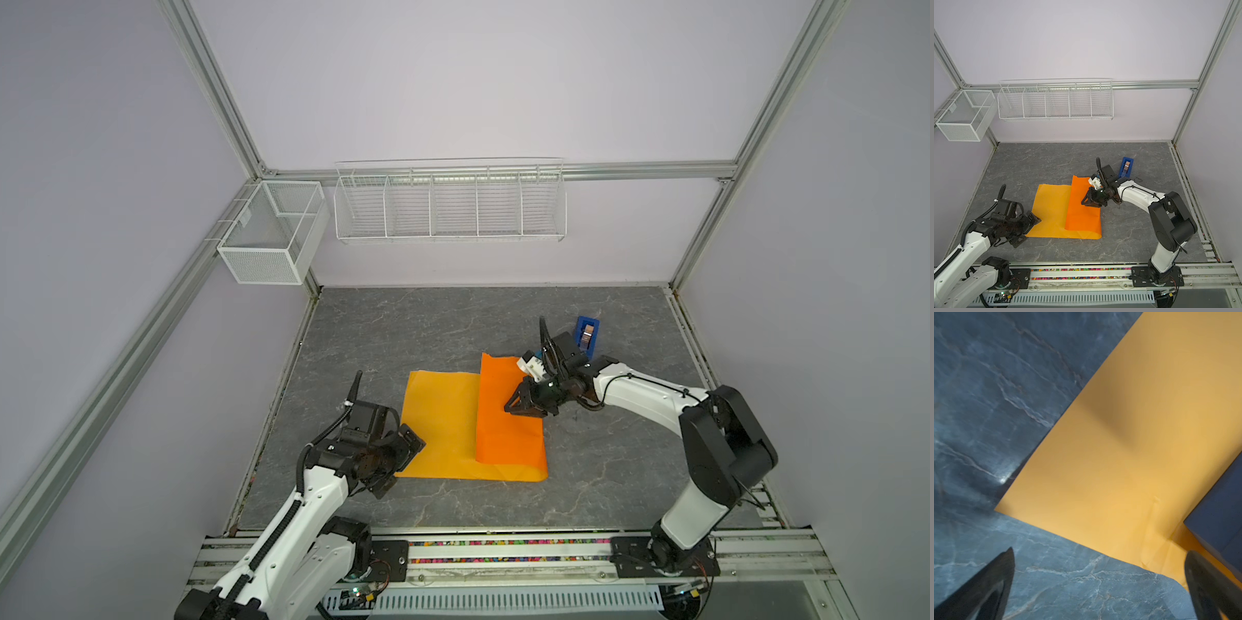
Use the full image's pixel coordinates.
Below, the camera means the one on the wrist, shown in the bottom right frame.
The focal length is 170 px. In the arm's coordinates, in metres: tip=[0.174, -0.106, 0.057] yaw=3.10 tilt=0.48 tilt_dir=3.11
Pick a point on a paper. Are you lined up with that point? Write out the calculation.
Paper: pixel (1152, 432)
Where the gripper would land: (1062, 507)
Error right in the image ≈ 0.080 m
Error up in the image ≈ 0.045 m
Image right, in the arm's axes = (cos(yaw), sin(yaw)) = (cos(3.10), sin(3.10)) = (-0.999, 0.042)
Image up, in the arm's axes = (-sin(yaw), cos(yaw)) = (-0.042, -0.999)
Move = error right × image right + error up × image up = 0.080 × (-0.999, 0.042) + 0.045 × (-0.042, -0.999) = (-0.082, -0.042) m
Goal = tip + move = (0.174, -0.106) + (-0.082, -0.042) = (0.092, -0.148) m
Length of the move = √((-0.082)² + (-0.042)²) = 0.092 m
Lined up (within 0.02 m)? 0.092 ≥ 0.02, so no
